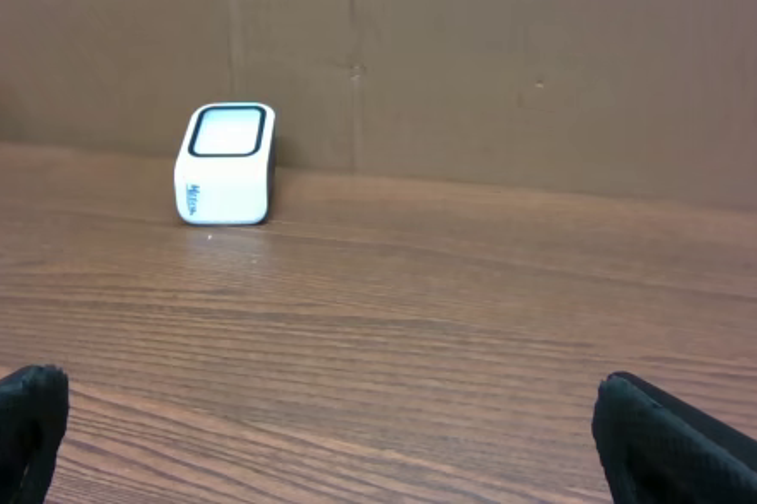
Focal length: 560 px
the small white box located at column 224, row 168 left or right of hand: Left.
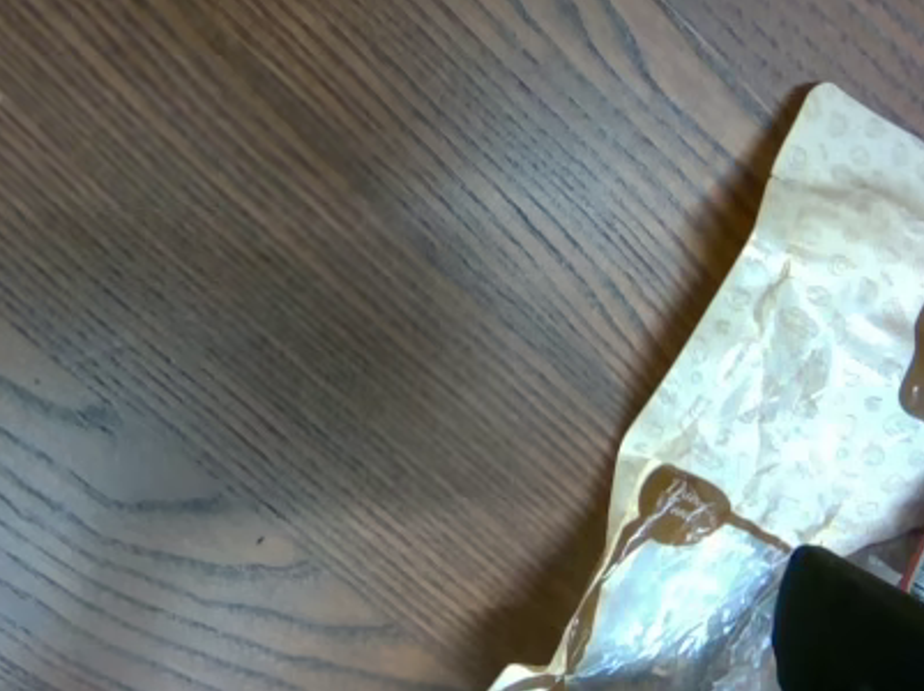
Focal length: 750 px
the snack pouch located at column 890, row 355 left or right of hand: Right.
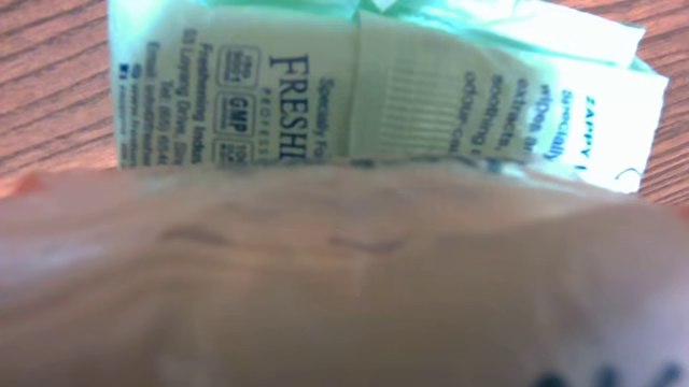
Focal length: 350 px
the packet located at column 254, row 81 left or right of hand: Left.
